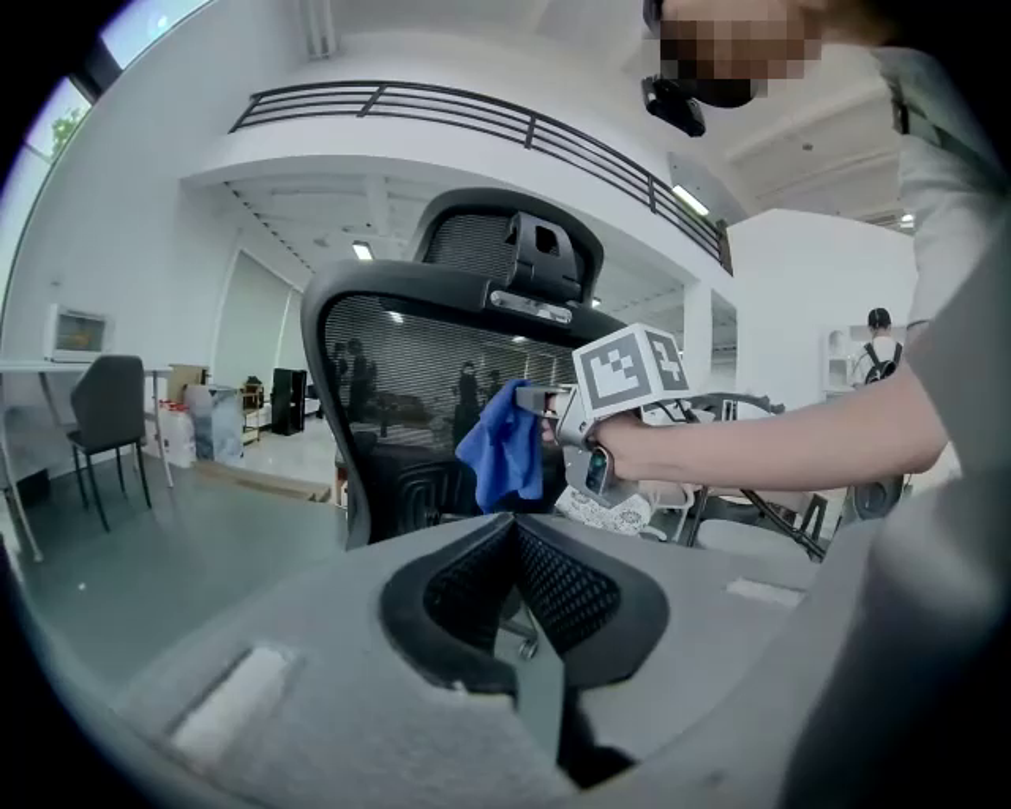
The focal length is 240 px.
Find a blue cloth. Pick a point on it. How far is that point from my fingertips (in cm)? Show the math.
Where the fingertips would meet: at (524, 511), depth ≈ 11.0 cm
Blue cloth: at (501, 443), depth ≈ 32.4 cm
Ahead = object depth − fingertip depth = 32.4 − 11.0 = 21.4 cm
Right of the fingertips ≈ -1.7 cm
Down from the fingertips ≈ 0.4 cm
Total distance = √(ahead² + right² + down²) = √(21.4² + (-1.7)² + 0.4²) = 21.5 cm
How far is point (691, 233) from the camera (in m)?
2.182
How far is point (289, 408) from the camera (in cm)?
294.0
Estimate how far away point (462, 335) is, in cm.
29.6
